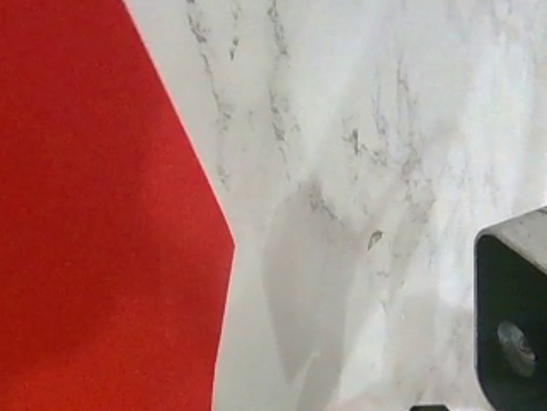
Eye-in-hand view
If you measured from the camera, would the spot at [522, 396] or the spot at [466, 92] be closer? The spot at [522, 396]
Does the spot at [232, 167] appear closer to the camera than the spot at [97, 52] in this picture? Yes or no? No
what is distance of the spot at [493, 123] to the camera ~44.0 cm
